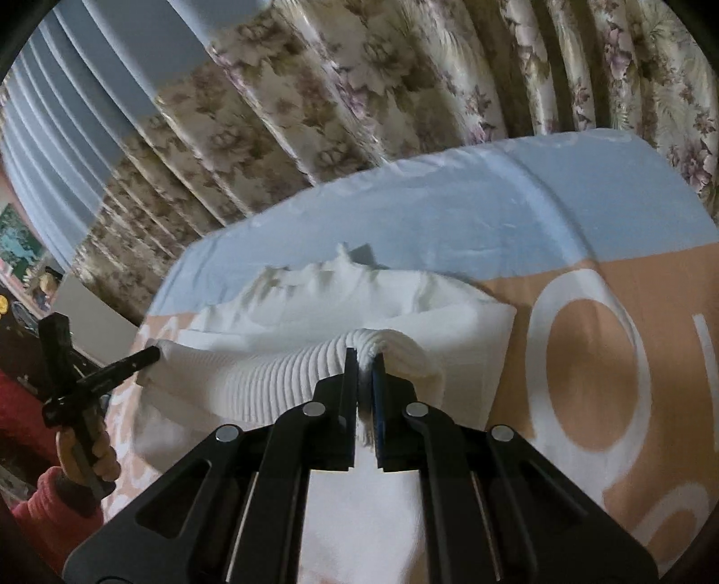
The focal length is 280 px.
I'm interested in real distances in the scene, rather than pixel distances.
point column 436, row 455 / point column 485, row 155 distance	348 mm.
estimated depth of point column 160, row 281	1415 mm.
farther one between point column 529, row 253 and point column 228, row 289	Point column 228, row 289.
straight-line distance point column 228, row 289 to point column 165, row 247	882 mm.
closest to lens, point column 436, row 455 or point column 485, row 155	Point column 436, row 455.
